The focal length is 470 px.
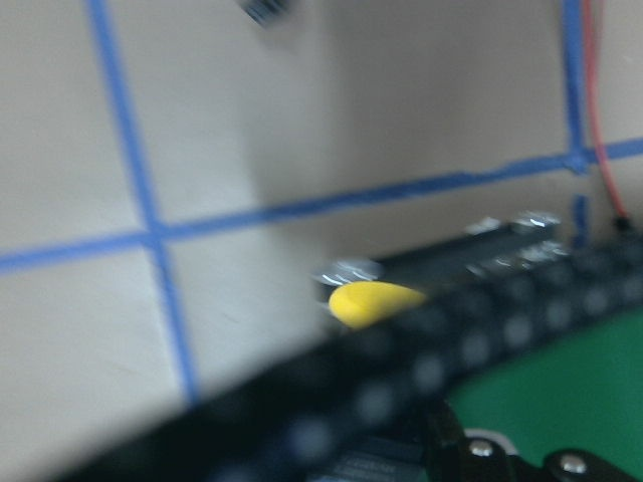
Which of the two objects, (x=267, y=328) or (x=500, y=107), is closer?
(x=500, y=107)

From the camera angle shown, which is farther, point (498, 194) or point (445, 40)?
point (498, 194)

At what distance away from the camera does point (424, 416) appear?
138 mm

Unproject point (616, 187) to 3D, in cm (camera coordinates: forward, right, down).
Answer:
(27.2, 17.1, -3.3)

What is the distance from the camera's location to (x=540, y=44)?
0.252 m

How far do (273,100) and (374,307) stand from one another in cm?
13.4

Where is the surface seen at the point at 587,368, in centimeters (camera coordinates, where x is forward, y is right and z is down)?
(21.9, 12.4, 5.9)

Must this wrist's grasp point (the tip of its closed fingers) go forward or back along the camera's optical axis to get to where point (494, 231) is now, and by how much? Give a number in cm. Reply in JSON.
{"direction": "forward", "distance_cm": 7.0}

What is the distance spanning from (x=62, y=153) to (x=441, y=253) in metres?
0.204

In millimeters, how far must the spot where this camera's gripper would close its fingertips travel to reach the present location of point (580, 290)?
103

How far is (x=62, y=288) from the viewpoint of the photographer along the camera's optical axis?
266mm

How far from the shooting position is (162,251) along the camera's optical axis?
0.868 feet

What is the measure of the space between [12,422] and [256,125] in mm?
234

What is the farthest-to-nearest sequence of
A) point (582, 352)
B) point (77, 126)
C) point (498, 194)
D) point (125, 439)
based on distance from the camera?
point (498, 194) > point (77, 126) > point (582, 352) > point (125, 439)

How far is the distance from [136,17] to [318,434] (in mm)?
220

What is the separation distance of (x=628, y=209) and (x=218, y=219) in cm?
24.1

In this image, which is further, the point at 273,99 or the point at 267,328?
the point at 267,328

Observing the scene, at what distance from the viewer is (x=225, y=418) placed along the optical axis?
0.398 feet

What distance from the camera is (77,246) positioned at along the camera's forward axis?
0.261 m

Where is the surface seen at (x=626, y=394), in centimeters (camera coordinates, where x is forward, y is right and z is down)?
(22.2, 14.5, 7.2)

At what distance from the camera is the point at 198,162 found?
0.835ft

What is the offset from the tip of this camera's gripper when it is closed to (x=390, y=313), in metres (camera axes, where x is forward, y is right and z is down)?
(0.000, 0.010, -0.033)

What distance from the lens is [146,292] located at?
27.0 centimetres

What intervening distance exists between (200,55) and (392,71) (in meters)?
0.101

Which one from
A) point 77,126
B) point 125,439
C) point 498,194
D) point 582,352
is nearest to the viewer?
point 125,439

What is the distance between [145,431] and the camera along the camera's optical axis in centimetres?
12.5

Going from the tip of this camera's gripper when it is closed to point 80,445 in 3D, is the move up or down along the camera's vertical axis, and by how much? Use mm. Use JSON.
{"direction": "down", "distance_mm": 69}
